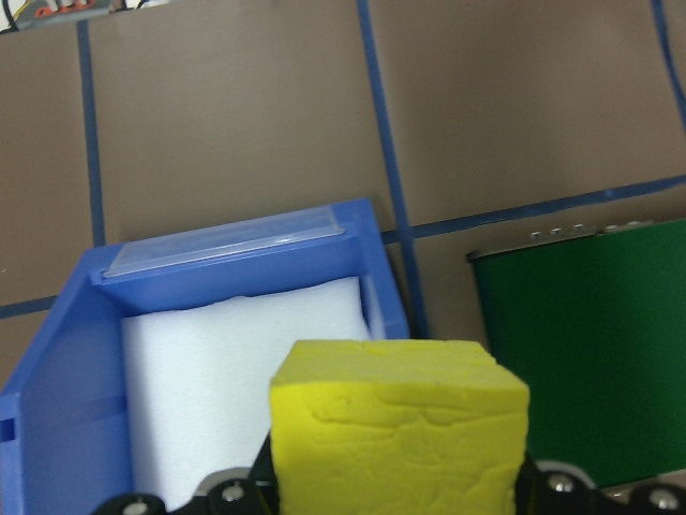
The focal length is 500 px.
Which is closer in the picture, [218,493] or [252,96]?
[218,493]

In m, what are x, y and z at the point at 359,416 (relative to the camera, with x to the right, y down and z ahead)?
(0.003, 0.037, 0.114)

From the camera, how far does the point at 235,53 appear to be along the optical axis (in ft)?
1.363

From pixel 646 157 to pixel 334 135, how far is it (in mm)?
248

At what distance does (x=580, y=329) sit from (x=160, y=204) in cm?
31.8

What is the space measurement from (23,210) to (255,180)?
0.189 metres

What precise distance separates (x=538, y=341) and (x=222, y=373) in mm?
210

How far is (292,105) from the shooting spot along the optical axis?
0.405m

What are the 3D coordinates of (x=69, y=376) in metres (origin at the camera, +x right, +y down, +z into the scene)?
(-0.159, 0.067, 0.283)

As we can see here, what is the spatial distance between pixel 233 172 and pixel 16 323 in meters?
0.203

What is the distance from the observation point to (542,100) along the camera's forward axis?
0.400 meters

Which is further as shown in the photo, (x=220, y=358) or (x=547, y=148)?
(x=547, y=148)

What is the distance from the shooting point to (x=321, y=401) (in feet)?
0.375

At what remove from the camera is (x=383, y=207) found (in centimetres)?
39.0

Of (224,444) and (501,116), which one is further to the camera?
(501,116)

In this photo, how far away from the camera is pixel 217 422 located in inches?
13.37

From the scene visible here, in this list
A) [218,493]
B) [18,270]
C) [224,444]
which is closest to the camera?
[218,493]

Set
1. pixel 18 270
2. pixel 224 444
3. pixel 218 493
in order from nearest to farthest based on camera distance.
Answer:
pixel 218 493 → pixel 224 444 → pixel 18 270

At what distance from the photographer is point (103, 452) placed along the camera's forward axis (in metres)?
0.306

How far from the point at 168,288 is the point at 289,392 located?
0.244 m

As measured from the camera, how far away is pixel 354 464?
0.116 meters

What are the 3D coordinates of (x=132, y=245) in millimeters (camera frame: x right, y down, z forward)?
(-148, -9, 341)

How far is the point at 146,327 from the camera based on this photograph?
34.9 centimetres
